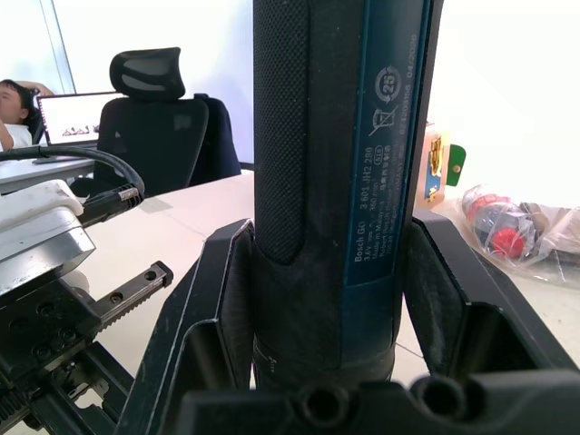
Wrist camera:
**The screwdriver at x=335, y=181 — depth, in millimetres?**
69 millimetres

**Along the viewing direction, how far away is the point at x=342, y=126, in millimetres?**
65 millimetres

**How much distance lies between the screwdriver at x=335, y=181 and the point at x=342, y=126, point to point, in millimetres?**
10 millimetres

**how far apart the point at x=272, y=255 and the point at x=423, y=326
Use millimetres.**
36 millimetres

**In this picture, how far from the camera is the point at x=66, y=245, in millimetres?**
100 millimetres

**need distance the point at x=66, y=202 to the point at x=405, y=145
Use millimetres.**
88 millimetres

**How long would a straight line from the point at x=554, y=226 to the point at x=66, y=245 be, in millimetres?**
463 millimetres

